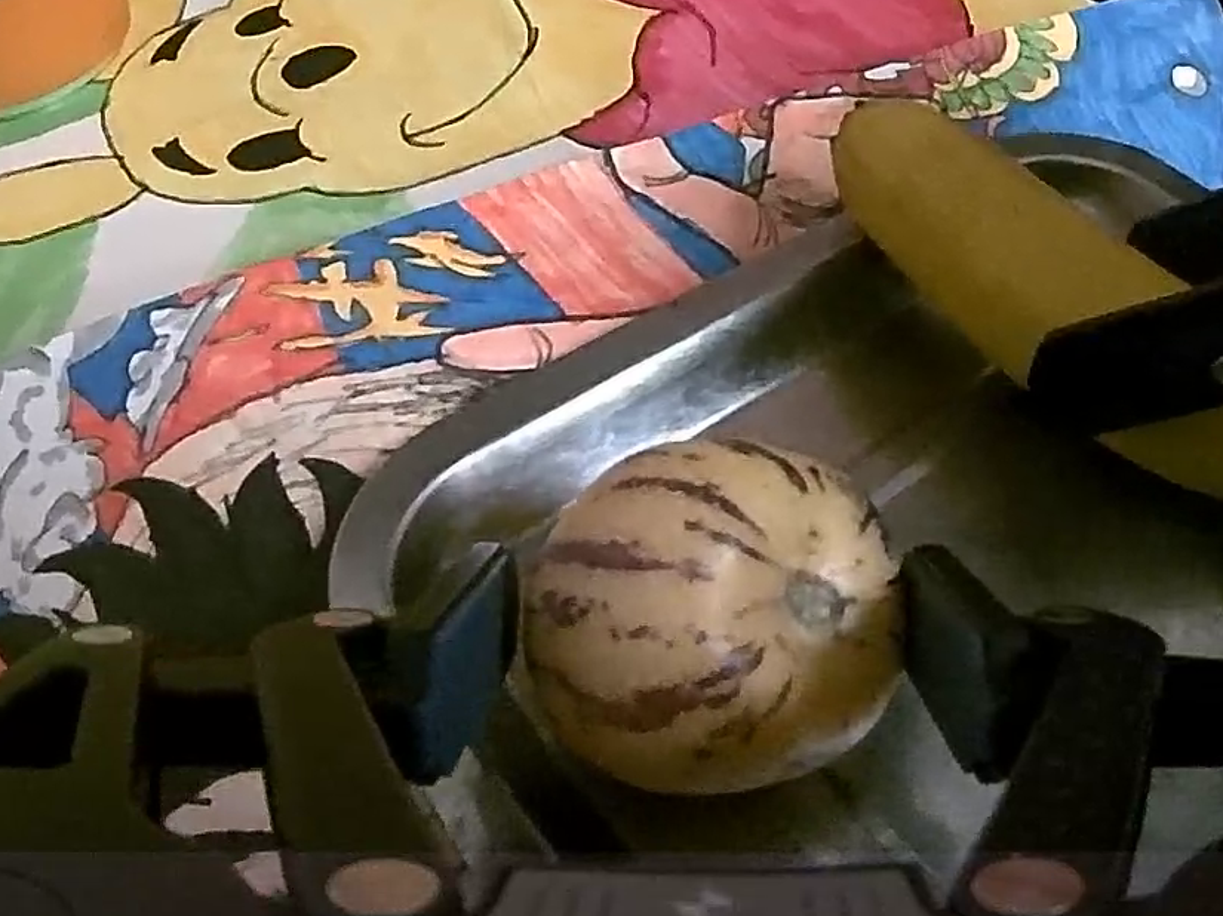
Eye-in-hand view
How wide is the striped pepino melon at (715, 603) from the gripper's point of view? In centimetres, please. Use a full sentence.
The physical width of the striped pepino melon at (715, 603) comes out to 4.5 cm.

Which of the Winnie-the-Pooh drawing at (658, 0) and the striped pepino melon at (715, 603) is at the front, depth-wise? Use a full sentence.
Measured from the camera, the closer of the Winnie-the-Pooh drawing at (658, 0) and the striped pepino melon at (715, 603) is the striped pepino melon.

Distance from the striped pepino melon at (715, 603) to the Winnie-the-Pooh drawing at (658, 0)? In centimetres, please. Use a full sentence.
Taking depth into account, the Winnie-the-Pooh drawing at (658, 0) and the striped pepino melon at (715, 603) are 26.7 cm apart.

